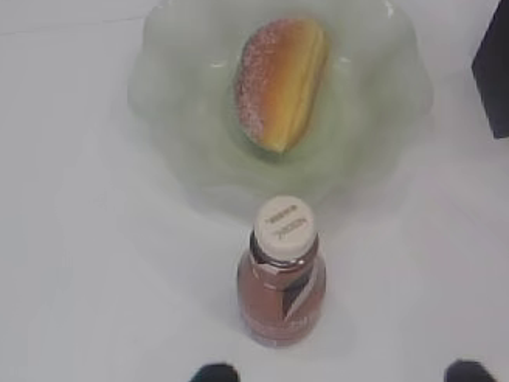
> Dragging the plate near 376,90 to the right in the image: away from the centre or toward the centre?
away from the centre
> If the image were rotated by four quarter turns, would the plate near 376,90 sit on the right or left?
right
